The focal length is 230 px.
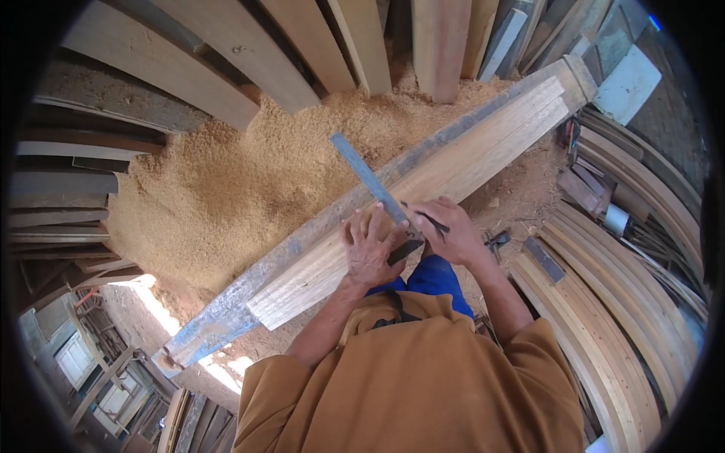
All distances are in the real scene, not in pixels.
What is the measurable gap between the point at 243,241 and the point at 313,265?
412mm

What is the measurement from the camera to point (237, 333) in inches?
28.59

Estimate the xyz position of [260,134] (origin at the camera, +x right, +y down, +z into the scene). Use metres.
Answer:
(-0.350, -0.326, 0.689)

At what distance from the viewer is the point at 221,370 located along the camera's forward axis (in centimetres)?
178.1

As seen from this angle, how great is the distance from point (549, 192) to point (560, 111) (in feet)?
3.16

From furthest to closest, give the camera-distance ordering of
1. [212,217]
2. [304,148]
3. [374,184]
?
[304,148] > [212,217] > [374,184]

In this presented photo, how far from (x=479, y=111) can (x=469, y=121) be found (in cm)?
4.6

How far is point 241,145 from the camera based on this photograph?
0.71m

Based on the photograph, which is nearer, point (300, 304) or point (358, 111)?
point (300, 304)

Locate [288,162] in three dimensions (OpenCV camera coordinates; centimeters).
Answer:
(-27.3, -24.9, 80.0)

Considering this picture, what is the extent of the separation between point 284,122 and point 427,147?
479 millimetres

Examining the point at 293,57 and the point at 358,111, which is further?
the point at 358,111

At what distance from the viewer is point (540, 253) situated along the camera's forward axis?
3.567 feet

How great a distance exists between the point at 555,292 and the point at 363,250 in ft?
3.87

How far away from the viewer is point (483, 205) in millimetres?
1169

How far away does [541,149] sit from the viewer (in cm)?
100.0

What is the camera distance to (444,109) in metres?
0.87

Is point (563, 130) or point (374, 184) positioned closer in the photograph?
point (374, 184)

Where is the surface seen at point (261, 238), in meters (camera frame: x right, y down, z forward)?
(-0.367, 0.029, 0.789)

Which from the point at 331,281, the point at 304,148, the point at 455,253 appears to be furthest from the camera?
the point at 304,148

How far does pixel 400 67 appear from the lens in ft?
2.80

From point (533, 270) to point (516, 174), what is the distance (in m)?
0.57

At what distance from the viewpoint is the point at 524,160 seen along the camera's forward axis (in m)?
1.05
